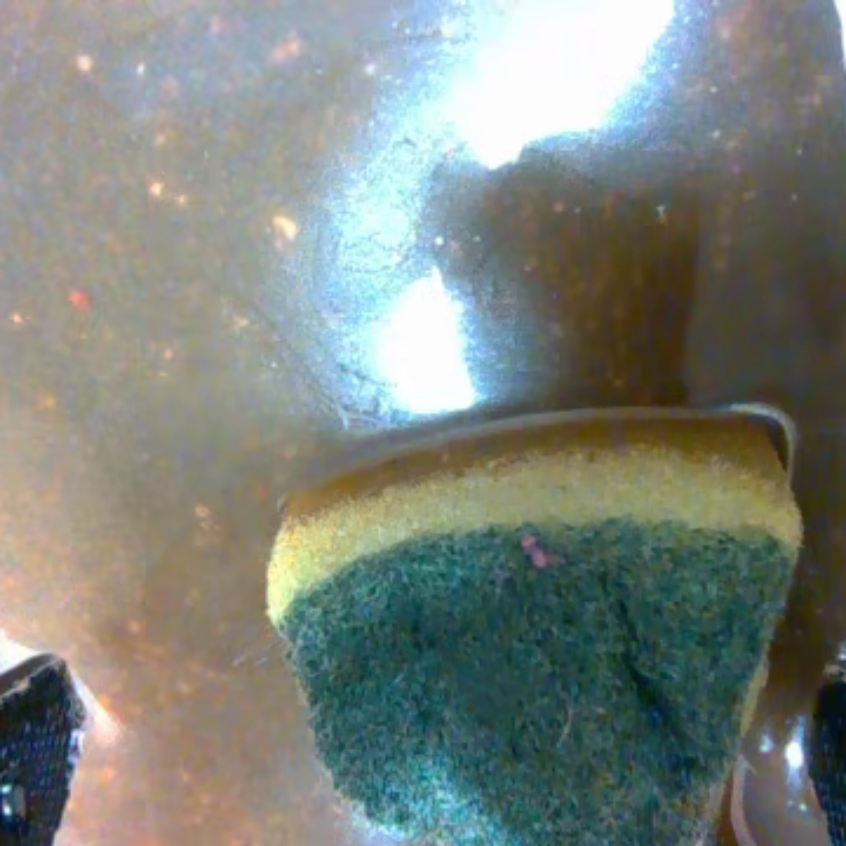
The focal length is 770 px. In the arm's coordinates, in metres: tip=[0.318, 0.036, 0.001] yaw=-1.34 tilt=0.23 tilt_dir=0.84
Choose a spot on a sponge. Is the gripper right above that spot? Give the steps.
Sponge: pixel (532, 574)
Going straight down, the gripper lands at: (438, 699)
Gap right in the picture ~ 0.011 m
Gap up in the picture ~ 0.024 m
Picture right, in the arm's axes = (cos(yaw), sin(yaw)) = (cos(-1.34), sin(-1.34)) = (0.229, -0.973)
Picture up, in the arm's axes = (-sin(yaw), cos(yaw)) = (0.973, 0.229)
Move = gap right * picture right + gap up * picture up = 0.011 * (0.229, -0.973) + 0.024 * (0.973, 0.229) = (0.026, -0.005) m
Target = tip + move = (0.318, 0.036) + (0.026, -0.005) = (0.344, 0.031) m
Length of the move = sqrt(0.026**2 + (-0.005)**2) = 0.026 m
Lined up (within 0.02 m)? 0.026 >= 0.02, so no
